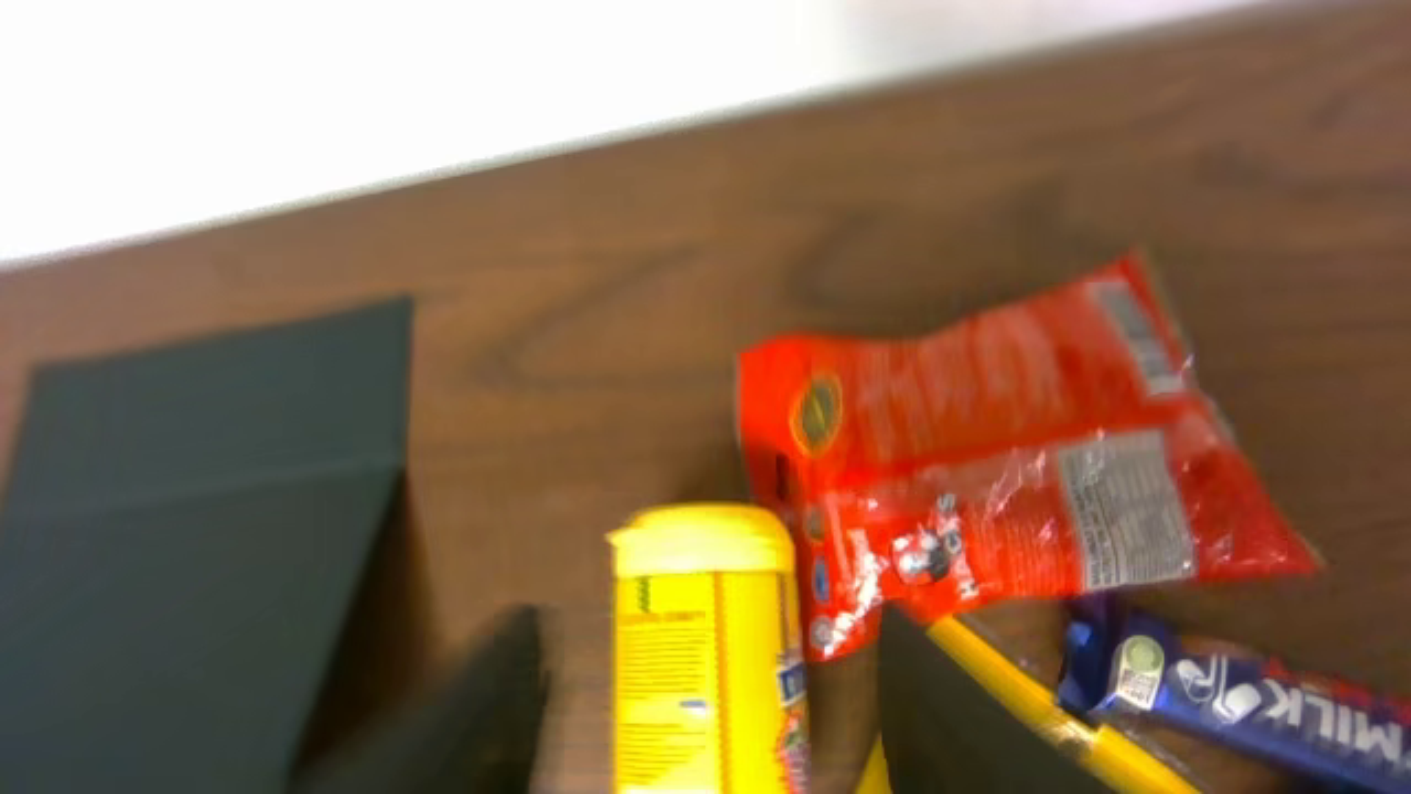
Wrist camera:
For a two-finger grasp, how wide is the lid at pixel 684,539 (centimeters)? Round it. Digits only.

2

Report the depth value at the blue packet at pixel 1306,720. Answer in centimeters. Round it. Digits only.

19

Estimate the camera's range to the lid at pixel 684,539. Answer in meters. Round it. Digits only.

0.21

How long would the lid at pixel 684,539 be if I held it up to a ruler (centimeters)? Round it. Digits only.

5

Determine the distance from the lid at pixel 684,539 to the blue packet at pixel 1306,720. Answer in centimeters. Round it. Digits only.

18

